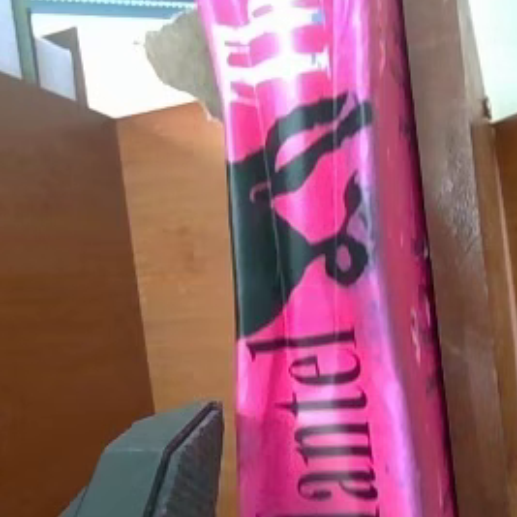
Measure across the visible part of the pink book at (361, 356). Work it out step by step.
Actual size ≈ 2.9 cm
Edge pixels: (236, 370), (437, 348)
Apparent size = √((437 - 236)² + (370 - 348)²) = 202 px
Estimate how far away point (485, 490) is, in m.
0.109
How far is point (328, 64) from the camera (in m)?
0.097
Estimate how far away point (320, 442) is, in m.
0.097
